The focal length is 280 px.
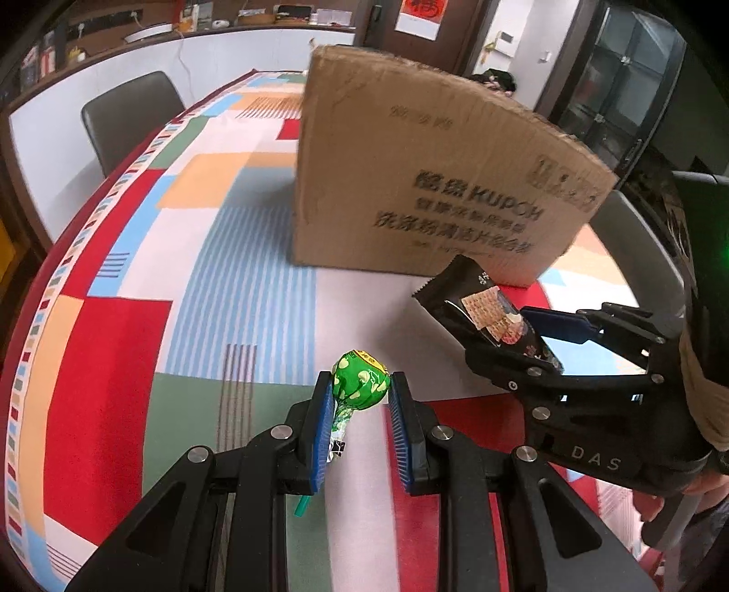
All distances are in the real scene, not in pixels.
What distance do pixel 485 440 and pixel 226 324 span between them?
0.19 m

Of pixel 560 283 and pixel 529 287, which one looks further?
pixel 560 283

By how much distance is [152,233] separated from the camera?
0.20 m

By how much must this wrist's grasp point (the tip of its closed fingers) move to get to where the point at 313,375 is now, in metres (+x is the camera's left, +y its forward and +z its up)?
(0.029, 0.035, -0.005)

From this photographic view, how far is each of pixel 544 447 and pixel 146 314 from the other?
9.54 inches

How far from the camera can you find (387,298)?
210 mm

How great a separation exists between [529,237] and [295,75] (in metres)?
1.00

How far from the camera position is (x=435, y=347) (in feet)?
0.64

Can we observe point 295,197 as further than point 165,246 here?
No

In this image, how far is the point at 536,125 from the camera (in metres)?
0.11

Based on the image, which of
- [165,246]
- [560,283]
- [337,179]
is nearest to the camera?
[337,179]

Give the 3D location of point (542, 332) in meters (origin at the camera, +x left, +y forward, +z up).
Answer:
(-0.118, 0.156, -0.014)

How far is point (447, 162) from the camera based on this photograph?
13.7cm

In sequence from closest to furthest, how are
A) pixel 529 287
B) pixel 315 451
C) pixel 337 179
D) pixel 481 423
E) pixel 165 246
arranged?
pixel 315 451, pixel 337 179, pixel 481 423, pixel 165 246, pixel 529 287

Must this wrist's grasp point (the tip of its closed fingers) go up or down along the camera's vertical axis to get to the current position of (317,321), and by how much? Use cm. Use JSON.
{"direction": "up", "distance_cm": 2.7}

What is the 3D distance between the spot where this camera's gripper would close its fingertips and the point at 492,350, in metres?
0.07

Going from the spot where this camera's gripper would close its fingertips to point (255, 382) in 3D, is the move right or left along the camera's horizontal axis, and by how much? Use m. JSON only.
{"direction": "left", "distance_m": 0.063}

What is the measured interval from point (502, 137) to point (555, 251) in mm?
130

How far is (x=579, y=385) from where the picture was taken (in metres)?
0.09

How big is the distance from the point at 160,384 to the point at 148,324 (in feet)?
0.15

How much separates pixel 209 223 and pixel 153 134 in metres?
0.32

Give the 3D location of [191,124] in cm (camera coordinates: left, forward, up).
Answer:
(29.1, 33.5, 31.9)

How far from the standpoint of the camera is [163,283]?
0.18 metres

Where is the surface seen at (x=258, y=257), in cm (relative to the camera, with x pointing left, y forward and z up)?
(8.1, 20.8, 4.2)

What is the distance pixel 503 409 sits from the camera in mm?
176

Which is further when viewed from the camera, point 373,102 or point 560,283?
point 560,283

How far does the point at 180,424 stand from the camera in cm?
12.9
